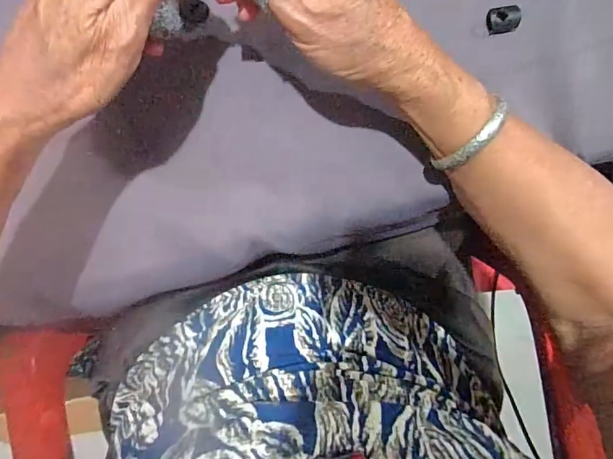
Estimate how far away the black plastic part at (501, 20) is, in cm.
29.9
